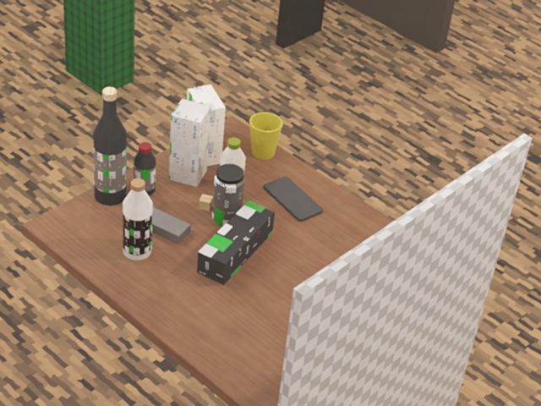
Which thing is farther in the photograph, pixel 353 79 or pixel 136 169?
pixel 353 79

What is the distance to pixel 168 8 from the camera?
17.041 feet

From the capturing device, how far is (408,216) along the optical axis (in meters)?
2.133

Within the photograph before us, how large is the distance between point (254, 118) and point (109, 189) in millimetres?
428

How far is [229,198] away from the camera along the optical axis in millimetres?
2623

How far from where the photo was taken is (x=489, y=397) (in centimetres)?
356.6

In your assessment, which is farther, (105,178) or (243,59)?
(243,59)

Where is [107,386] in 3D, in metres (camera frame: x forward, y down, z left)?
(3.472, 0.554, 0.492)

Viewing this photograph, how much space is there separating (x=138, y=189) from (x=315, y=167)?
1975 millimetres

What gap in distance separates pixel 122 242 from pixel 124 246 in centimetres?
1.2

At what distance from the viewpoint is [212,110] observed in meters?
2.746

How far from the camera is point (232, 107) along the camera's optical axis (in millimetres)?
4639

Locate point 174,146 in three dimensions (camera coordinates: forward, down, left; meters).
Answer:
(2.730, -0.134, 0.228)

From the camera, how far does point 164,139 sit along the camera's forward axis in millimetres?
4441

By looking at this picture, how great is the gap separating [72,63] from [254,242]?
2.312 meters

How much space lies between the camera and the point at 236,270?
256.4 cm
